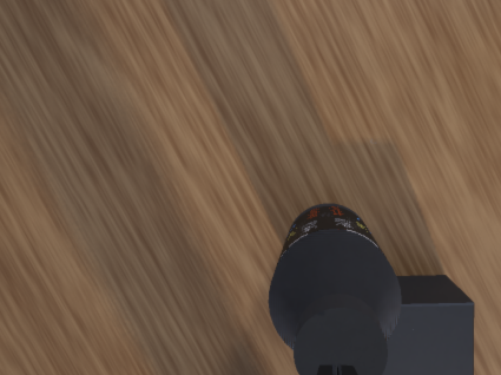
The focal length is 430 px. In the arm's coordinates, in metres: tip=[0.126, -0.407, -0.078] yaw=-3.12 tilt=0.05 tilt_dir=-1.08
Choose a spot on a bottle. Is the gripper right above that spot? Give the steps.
Bottle: pixel (333, 278)
Where the gripper would land: (334, 357)
Offset right in the image ≈ -0.001 m
Offset up in the image ≈ 0.018 m
Image right, in the arm's axes = (cos(yaw), sin(yaw)) = (cos(-3.12), sin(-3.12)) = (-1.000, -0.022)
Image up, in the arm's axes = (-sin(yaw), cos(yaw)) = (0.022, -1.000)
Move = offset right · image right + offset up · image up = -0.001 · (-1.000, -0.022) + 0.018 · (0.022, -1.000) = (0.001, -0.018) m
New position = tip + move = (0.126, -0.407) + (0.001, -0.018) = (0.127, -0.425) m
Distance to move = √(0.001² + (-0.018)²) = 0.018 m
Lined up (within 0.02 m)? 0.018 < 0.02, so yes
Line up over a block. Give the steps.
Block: pixel (430, 341)
Where the gripper would land: (334, 357)
Offset right in the image ≈ 0.058 m
Offset up in the image ≈ -0.039 m (measured in the arm's xy plane; from this camera angle, the point appears above the landing spot)
Image right, in the arm's axes = (cos(yaw), sin(yaw)) = (cos(-3.12), sin(-3.12)) = (-1.000, -0.022)
Image up, in the arm's axes = (-sin(yaw), cos(yaw)) = (0.022, -1.000)
Move = offset right · image right + offset up · image up = 0.058 · (-1.000, -0.022) + (-0.039) · (0.022, -1.000) = (-0.059, 0.038) m
New position = tip + move = (0.126, -0.407) + (-0.059, 0.038) = (0.067, -0.369) m
Distance to move = √((-0.059)² + 0.038²) = 0.070 m
Already lined up (within 0.02 m)? 0.070 ≥ 0.02, so no
